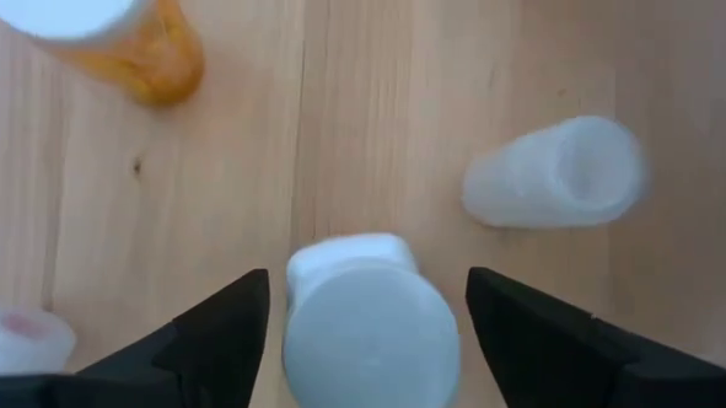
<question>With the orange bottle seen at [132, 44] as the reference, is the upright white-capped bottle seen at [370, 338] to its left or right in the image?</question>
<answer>right</answer>
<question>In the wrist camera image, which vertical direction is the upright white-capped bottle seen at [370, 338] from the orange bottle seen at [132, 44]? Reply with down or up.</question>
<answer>down</answer>
